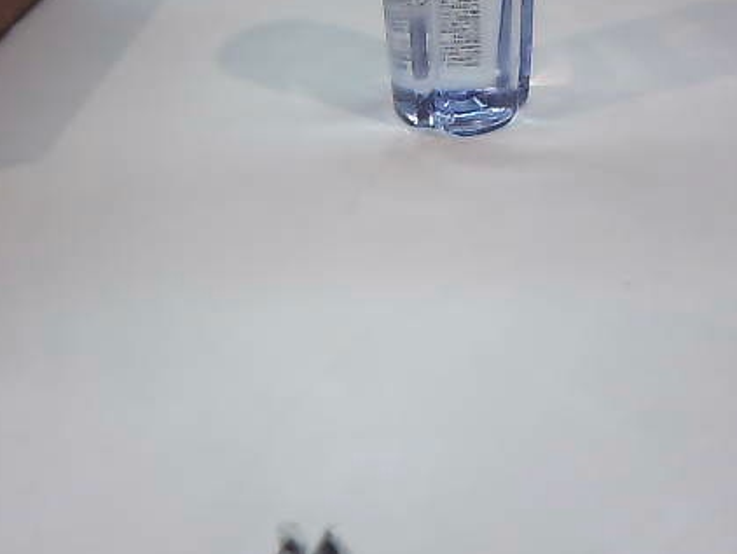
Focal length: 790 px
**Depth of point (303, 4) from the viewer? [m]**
0.458

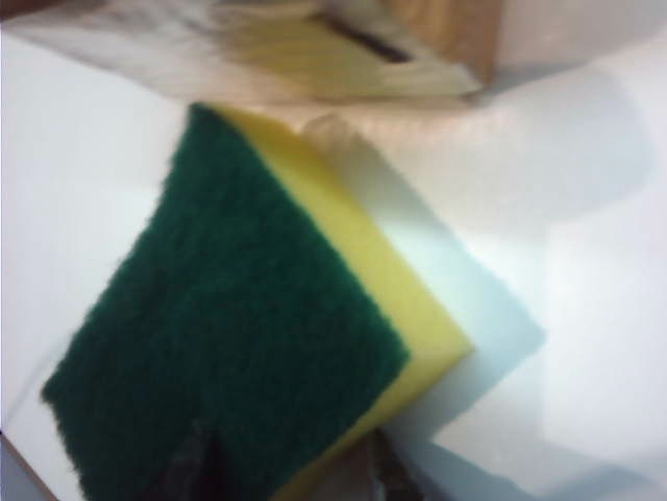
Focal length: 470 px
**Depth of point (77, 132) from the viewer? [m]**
0.183

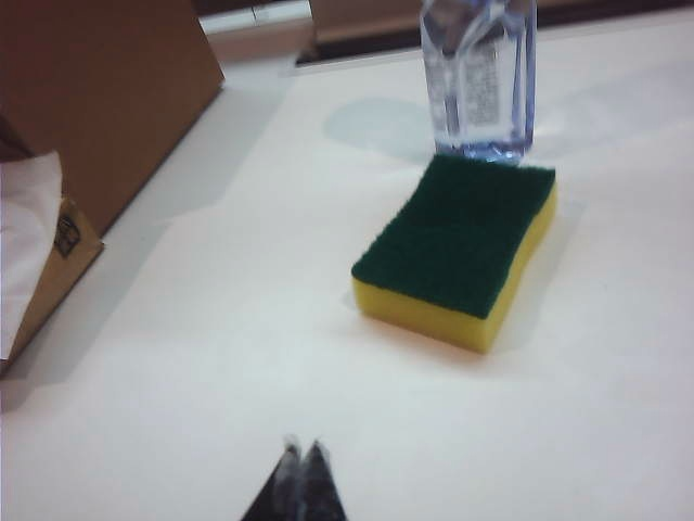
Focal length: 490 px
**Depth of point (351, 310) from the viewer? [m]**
0.259

